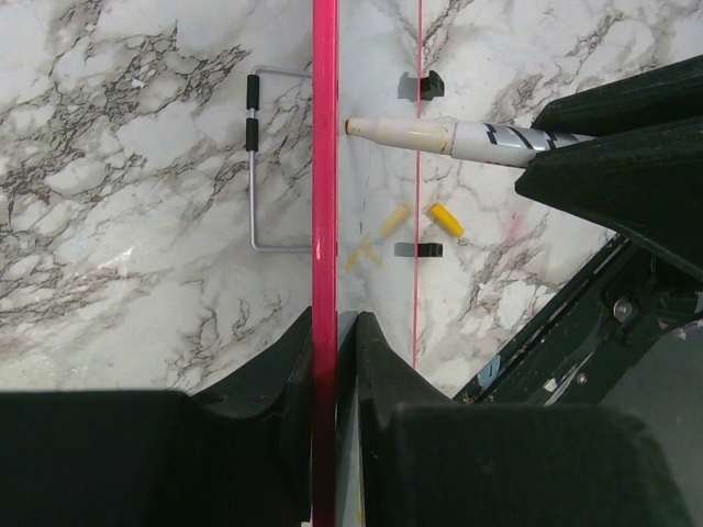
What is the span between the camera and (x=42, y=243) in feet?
1.018

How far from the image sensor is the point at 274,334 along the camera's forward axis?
375 mm

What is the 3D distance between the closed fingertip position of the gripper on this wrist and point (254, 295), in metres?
0.231

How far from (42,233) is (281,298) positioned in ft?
0.603

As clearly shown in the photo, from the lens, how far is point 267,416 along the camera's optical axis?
0.204 ft

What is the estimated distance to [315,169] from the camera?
0.105 meters

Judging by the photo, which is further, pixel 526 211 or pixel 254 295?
pixel 526 211

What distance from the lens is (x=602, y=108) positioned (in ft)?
0.324

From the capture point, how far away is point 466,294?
0.443 metres

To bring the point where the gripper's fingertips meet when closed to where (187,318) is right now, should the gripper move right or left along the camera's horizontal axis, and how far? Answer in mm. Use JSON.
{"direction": "left", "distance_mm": 129}

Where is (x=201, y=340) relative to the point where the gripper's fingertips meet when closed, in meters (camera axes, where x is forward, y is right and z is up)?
(0.205, -0.120, -0.041)

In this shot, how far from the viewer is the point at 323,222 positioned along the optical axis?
106mm

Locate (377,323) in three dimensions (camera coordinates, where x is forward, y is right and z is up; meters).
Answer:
(0.129, 0.007, -0.016)

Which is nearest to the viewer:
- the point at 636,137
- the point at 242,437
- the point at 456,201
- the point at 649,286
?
the point at 242,437

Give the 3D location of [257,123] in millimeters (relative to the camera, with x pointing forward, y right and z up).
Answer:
(353, -80, 120)

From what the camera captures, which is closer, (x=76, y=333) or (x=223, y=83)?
(x=76, y=333)

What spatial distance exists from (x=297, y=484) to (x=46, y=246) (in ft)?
1.032

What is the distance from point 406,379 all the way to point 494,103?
16.66 inches

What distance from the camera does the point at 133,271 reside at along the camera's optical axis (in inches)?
13.09

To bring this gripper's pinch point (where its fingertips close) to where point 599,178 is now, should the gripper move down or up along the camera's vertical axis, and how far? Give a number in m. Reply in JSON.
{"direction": "up", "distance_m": 0.040}

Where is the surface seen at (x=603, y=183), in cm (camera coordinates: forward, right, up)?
(10.0, 5.8, 2.0)

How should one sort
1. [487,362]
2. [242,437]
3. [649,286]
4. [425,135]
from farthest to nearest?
[649,286] → [487,362] → [425,135] → [242,437]

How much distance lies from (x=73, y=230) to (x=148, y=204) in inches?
2.20

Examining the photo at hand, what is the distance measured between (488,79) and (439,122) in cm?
37.5

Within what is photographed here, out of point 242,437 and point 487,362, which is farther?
point 487,362

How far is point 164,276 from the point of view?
34.0cm

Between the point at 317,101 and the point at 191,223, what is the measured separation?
27.1 cm
